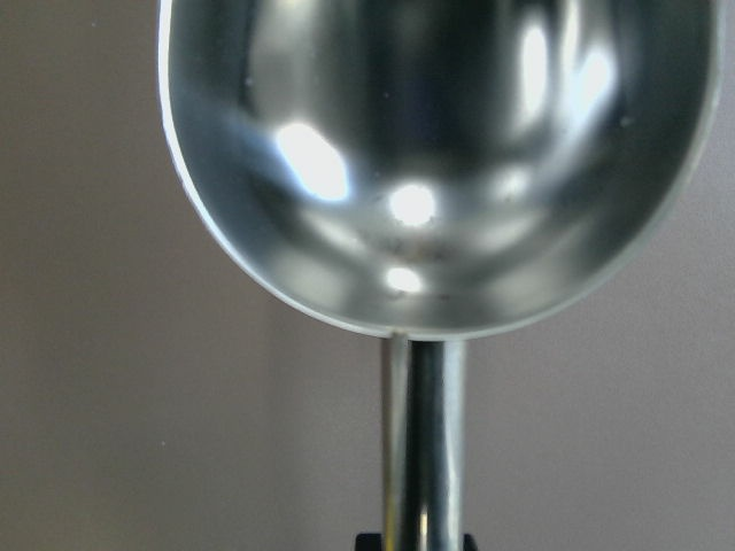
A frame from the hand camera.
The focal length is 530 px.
**Question:** In this picture, how far from the camera is point (301, 315)? [inches]
**Answer:** 9.1in

**Question:** What distance is point (2, 41) from the camera at? [inches]
**Answer:** 8.3in

**Question:** What's the z-distance of point (552, 364) from the camera? [inches]
**Answer:** 9.3in

**Question:** Please identify which of point (203, 237) and point (202, 94) is nearest the camera.
**Answer:** point (202, 94)

